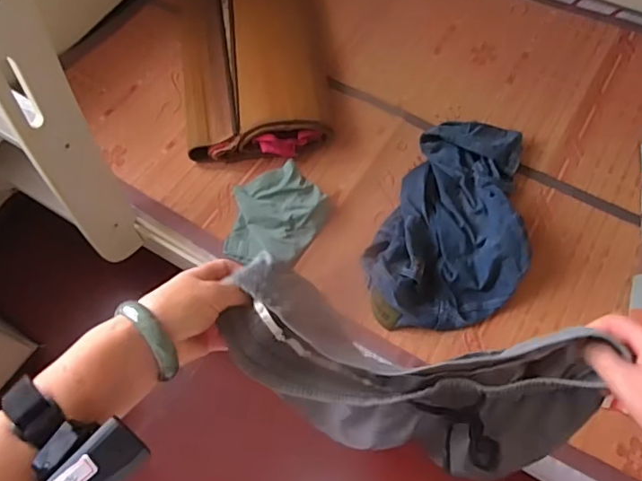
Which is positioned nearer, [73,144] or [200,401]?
[73,144]

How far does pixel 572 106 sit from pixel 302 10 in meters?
0.779

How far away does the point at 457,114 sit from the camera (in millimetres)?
1339

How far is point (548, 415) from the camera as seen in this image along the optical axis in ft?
1.535

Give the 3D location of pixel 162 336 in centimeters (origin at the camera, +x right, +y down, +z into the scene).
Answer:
(-11.6, 7.0, 36.3)

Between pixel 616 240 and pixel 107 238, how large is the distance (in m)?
1.163

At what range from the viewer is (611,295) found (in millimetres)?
1078

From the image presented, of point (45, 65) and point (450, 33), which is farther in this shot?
point (450, 33)

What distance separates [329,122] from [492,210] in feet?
1.513

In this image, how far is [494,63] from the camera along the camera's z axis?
1397 mm

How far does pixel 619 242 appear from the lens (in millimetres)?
1138

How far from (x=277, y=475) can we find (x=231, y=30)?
1240 millimetres

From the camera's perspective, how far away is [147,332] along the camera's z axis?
0.360 meters

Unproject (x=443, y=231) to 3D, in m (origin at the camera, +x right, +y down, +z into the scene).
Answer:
(0.264, -0.018, 1.099)

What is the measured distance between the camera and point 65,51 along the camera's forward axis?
4.707ft

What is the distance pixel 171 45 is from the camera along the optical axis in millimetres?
1431

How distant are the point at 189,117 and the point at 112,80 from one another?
0.300 metres

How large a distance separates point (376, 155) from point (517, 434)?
0.893m

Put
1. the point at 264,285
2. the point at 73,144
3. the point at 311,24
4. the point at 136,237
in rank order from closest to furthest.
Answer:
1. the point at 264,285
2. the point at 73,144
3. the point at 136,237
4. the point at 311,24

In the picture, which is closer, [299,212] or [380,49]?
[299,212]

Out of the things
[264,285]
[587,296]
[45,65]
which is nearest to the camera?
[264,285]

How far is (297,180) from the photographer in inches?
45.32

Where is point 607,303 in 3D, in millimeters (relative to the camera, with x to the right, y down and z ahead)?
(597, 132, 1066)
